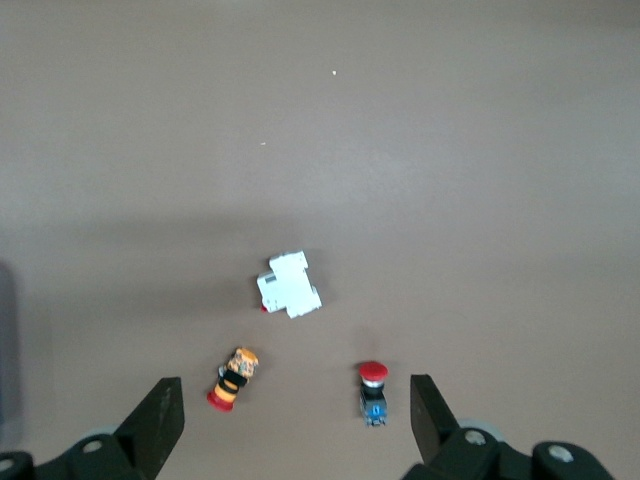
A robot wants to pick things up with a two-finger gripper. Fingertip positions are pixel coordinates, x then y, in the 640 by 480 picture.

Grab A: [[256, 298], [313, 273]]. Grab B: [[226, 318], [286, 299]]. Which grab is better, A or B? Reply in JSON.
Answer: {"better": "A", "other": "finger_hits_object"}

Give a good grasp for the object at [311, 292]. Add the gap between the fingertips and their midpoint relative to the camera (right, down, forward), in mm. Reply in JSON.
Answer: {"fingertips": [[254, 294], [315, 273]], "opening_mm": 83, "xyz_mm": [-48, 55, 504]}

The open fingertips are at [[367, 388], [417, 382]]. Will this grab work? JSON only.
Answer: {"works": false, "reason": "finger_hits_object"}

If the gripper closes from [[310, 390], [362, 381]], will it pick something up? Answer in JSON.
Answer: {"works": false, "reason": "finger_hits_object"}

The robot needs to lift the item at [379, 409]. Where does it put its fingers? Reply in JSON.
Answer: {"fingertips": [[353, 390], [390, 389]]}

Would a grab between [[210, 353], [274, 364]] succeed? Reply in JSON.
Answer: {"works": true}

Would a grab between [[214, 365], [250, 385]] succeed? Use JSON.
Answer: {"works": true}

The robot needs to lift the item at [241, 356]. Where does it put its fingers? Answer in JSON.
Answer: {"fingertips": [[213, 364], [252, 385]]}

